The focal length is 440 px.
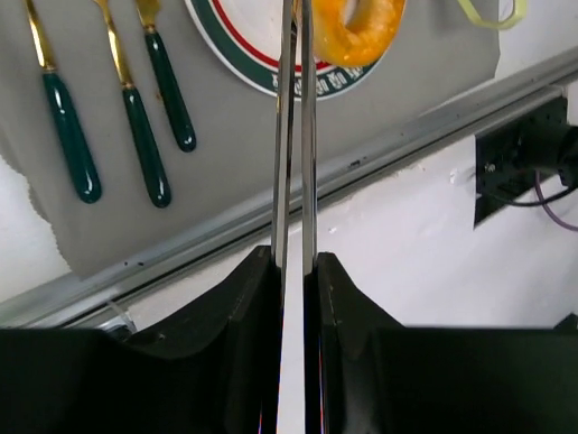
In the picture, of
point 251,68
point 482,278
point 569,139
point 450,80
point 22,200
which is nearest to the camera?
point 22,200

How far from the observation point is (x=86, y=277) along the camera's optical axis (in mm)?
309

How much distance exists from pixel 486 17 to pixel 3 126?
17.35 inches

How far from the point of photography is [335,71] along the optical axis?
35.3 cm

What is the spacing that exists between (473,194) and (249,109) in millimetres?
327

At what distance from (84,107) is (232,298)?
0.227 meters

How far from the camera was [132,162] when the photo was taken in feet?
0.987

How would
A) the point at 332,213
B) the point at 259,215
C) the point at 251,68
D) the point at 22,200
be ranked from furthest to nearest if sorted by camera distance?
the point at 332,213
the point at 259,215
the point at 251,68
the point at 22,200

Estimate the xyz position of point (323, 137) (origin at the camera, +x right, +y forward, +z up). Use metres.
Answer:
(0.030, 0.379, 0.069)

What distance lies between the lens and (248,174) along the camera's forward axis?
13.83 inches

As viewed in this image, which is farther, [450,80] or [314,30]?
[450,80]

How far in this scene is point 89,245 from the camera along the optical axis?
301 mm

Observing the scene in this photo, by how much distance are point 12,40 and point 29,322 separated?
0.179 meters

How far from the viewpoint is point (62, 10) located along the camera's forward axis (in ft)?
0.839

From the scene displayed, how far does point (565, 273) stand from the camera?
2.457ft

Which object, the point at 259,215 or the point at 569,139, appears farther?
the point at 569,139

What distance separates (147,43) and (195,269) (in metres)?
0.169

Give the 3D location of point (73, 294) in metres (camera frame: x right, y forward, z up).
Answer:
(-0.150, 0.314, -0.054)

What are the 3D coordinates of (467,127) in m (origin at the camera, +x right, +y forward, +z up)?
(0.206, 0.494, 0.103)

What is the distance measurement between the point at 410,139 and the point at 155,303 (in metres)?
0.292

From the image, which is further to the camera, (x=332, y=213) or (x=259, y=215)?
(x=332, y=213)

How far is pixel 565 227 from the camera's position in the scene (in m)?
0.679

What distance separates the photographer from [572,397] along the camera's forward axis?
0.030 meters
